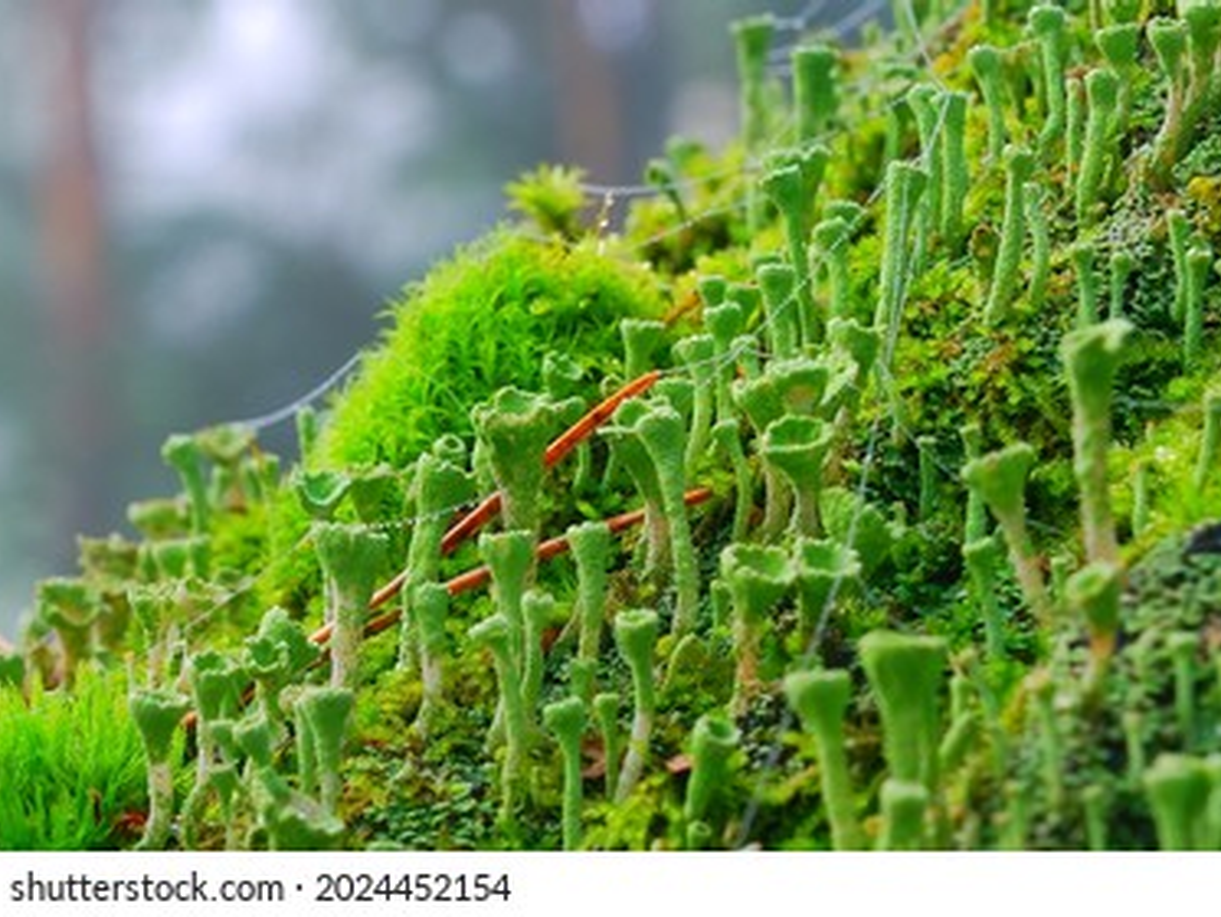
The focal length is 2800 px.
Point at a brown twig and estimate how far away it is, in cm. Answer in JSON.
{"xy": [545, 463], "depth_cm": 25.8}
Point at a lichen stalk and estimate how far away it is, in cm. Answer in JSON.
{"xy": [1094, 427], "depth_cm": 21.2}
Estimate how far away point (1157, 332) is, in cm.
24.3
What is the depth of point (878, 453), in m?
0.243
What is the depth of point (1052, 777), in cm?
20.2
